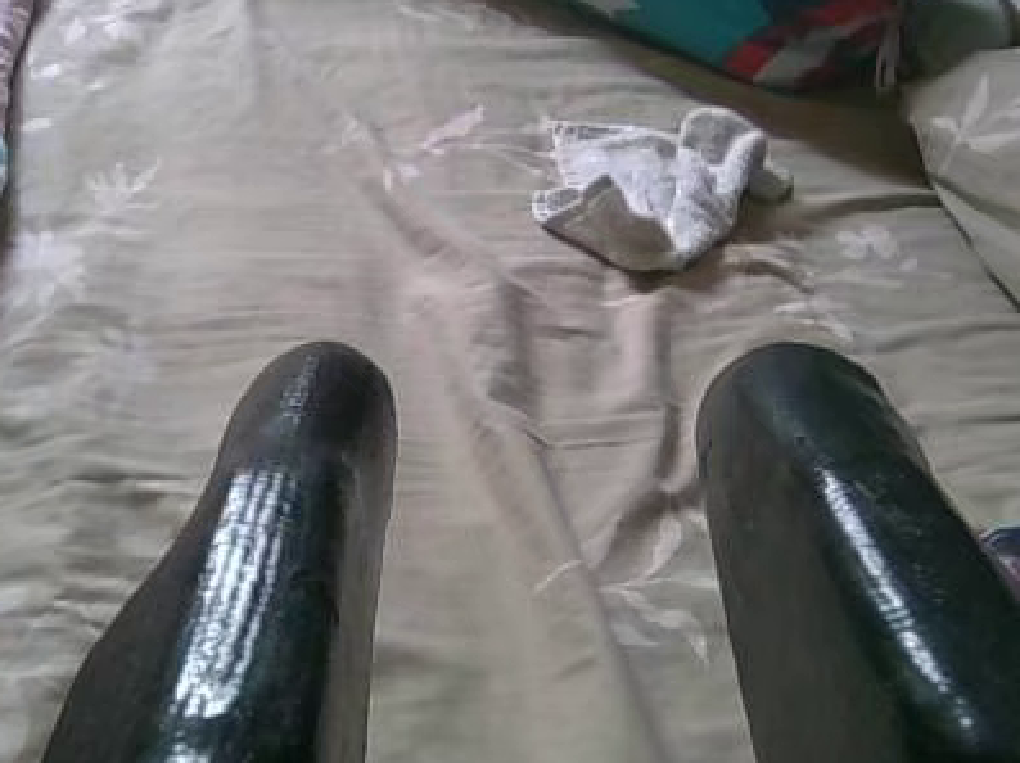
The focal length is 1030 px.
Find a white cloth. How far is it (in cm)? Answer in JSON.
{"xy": [646, 199], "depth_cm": 64.0}
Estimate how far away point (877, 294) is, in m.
0.63
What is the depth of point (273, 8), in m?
0.81
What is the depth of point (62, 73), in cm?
72.6
